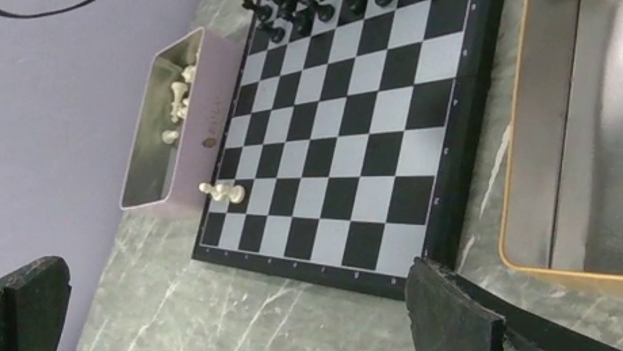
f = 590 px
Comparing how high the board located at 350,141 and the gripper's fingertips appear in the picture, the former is higher.
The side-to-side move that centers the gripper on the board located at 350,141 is 7.2 cm to the right.
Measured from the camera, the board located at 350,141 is 42.9 cm away.
